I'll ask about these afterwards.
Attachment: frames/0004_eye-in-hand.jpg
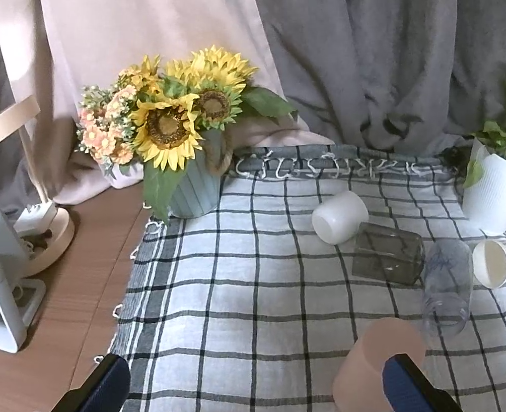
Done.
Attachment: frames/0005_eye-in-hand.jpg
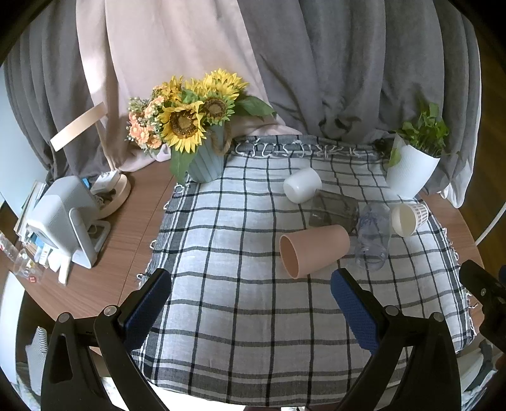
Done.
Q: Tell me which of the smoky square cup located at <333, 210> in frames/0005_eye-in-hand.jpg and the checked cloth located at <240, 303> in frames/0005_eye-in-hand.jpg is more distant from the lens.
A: the smoky square cup
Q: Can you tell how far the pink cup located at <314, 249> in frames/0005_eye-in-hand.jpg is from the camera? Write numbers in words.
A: twenty-eight centimetres
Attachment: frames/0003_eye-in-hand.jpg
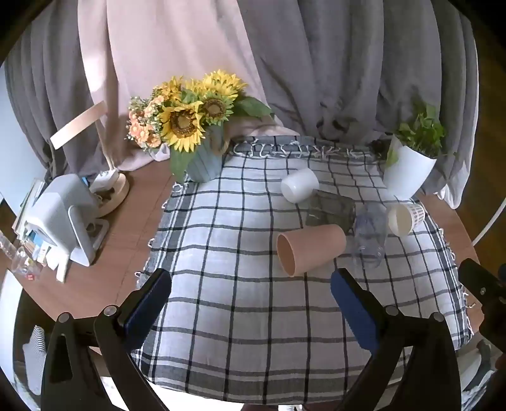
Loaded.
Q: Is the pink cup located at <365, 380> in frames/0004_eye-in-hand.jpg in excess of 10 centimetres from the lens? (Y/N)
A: Y
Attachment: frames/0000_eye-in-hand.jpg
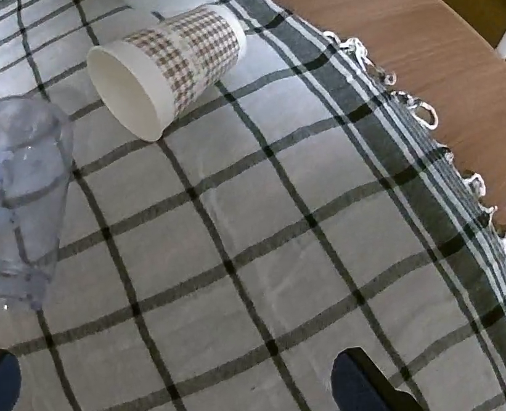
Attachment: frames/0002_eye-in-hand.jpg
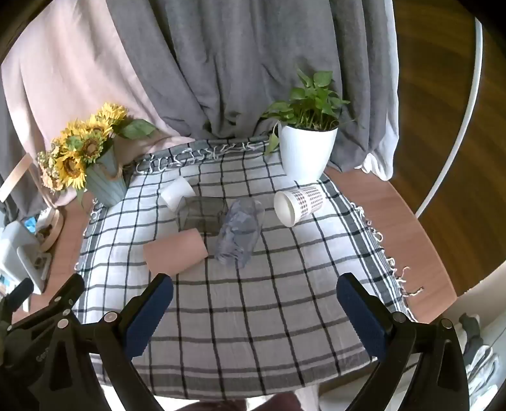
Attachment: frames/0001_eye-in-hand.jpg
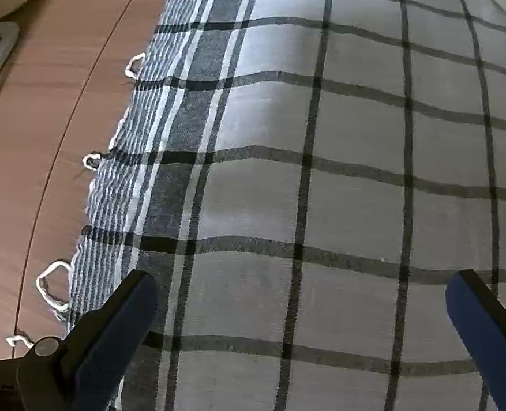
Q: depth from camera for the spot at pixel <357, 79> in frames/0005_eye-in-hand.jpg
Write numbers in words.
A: thirty-four centimetres
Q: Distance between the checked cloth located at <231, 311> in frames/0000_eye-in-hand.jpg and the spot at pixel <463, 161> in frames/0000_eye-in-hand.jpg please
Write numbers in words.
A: twenty-one centimetres
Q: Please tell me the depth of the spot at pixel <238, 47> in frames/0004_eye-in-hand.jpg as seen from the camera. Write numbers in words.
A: forty-nine centimetres
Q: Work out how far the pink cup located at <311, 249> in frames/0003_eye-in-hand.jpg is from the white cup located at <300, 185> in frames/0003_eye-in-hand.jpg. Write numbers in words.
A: sixteen centimetres
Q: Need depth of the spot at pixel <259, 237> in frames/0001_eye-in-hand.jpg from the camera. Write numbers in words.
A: nineteen centimetres
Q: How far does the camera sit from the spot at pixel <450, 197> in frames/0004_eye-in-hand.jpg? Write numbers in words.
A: fifty-four centimetres
